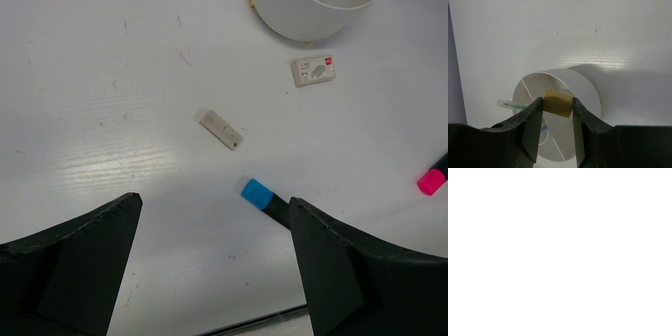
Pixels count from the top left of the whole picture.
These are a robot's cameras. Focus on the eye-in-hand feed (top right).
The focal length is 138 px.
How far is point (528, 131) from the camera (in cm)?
8.2
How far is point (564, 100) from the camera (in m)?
0.139
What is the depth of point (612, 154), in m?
0.033
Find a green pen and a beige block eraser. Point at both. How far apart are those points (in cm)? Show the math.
Green pen: at (511, 104), depth ≈ 15.7 cm
Beige block eraser: at (559, 101), depth ≈ 14.0 cm
Gap across the image ≈ 5.6 cm
Depth gap = 15.7 − 14.0 = 1.7 cm
Distance = √(gap across the image² + depth gap²) = √(5.6² + 1.7²) = 5.9 cm
